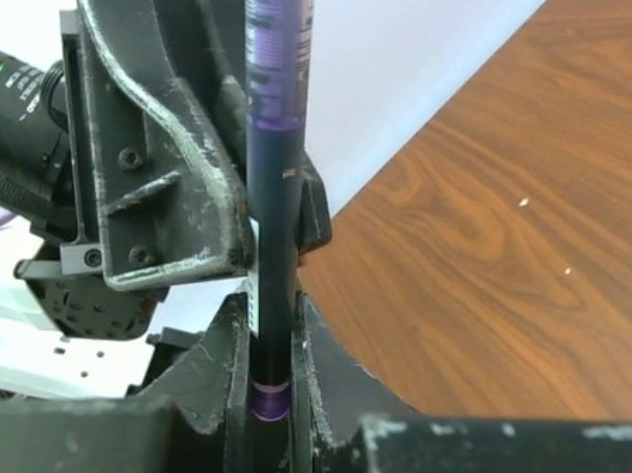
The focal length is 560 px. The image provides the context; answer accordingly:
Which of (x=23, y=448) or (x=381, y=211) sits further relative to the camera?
(x=381, y=211)

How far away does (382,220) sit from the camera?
1.979 feet

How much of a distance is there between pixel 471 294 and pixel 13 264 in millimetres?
327

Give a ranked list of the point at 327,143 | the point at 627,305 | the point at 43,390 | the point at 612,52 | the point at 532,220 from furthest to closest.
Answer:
1. the point at 327,143
2. the point at 612,52
3. the point at 532,220
4. the point at 43,390
5. the point at 627,305

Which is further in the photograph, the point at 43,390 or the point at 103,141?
the point at 43,390

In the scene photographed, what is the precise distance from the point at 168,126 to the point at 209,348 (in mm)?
51

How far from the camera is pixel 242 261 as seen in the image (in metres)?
0.10

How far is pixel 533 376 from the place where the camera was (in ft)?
1.20

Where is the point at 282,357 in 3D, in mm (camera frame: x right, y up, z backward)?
(-7, -25, -115)

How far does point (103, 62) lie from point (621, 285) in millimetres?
338

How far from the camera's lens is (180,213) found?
124 millimetres

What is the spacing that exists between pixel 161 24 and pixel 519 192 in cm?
37.5

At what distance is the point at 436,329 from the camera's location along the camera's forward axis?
450 millimetres

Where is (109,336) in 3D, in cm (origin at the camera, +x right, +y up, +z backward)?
(-11.6, -5.6, -30.3)

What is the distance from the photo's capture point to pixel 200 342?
0.348ft

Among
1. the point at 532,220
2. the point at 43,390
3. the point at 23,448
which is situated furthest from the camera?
the point at 532,220

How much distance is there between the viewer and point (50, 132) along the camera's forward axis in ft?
0.74

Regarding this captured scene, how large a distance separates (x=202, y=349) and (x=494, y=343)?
339mm

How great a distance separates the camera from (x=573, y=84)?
0.51 m

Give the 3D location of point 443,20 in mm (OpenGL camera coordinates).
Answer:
(142, 244, -636)

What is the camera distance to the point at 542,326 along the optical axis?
38.2 cm

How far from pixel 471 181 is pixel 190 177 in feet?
1.48

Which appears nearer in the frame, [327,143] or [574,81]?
[574,81]
